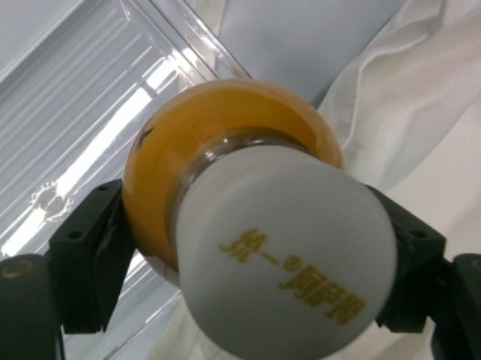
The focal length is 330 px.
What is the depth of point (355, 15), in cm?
21.1
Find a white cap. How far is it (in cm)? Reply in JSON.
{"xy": [284, 236], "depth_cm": 5.3}
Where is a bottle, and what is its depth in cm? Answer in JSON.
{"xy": [262, 228], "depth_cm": 5.3}
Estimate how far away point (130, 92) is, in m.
0.21
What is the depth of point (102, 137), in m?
0.21
